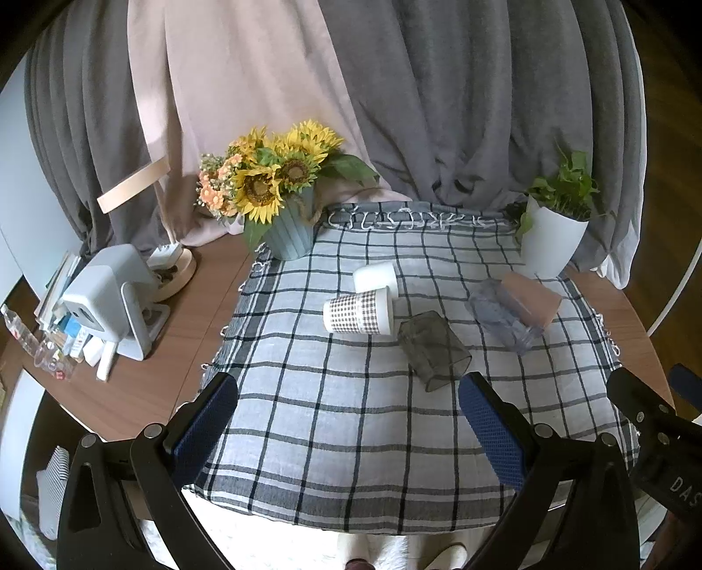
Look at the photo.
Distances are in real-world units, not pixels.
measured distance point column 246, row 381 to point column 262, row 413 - 6.0 cm
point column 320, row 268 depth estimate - 52.6 cm
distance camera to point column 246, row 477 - 26.0 cm
